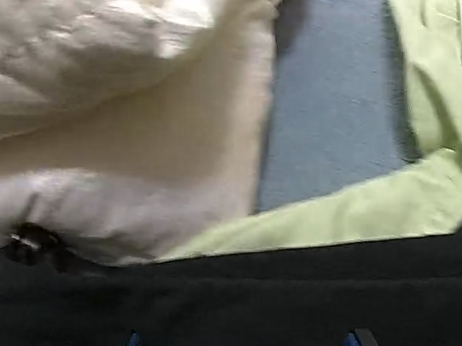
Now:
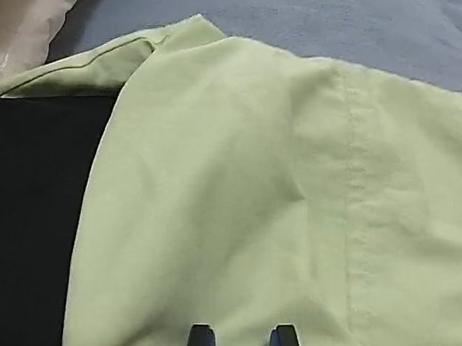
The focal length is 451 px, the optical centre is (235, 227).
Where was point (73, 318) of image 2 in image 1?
out of view
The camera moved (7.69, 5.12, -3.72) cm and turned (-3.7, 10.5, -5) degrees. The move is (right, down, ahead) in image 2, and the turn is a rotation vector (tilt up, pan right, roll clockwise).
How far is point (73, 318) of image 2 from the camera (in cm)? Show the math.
In image 1: out of view, so can't triangulate
Depth by eye ~ 11.3 cm
